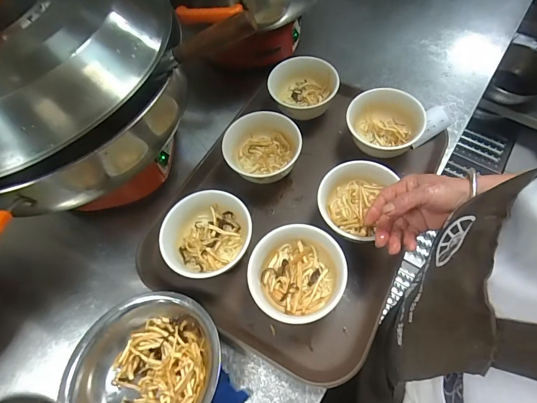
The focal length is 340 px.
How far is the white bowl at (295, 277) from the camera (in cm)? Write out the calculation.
Endpoints: (246, 274), (348, 274)
True span ~ 14.2 cm
Span in pixels = 348 - 246 = 102 px
Distance from the camera = focal length * true span / span in pixels = 340 * 14.2 / 102 = 47.3 cm
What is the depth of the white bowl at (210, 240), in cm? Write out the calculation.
Endpoints: (158, 234), (251, 234)
True span ~ 13.9 cm
Span in pixels = 251 - 158 = 93 px
Distance from the camera = focal length * true span / span in pixels = 340 * 13.9 / 93 = 50.8 cm
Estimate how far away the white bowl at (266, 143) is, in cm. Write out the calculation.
Endpoints: (221, 146), (302, 146)
True span ~ 13.8 cm
Span in pixels = 302 - 221 = 81 px
Distance from the camera = focal length * true span / span in pixels = 340 * 13.8 / 81 = 57.9 cm
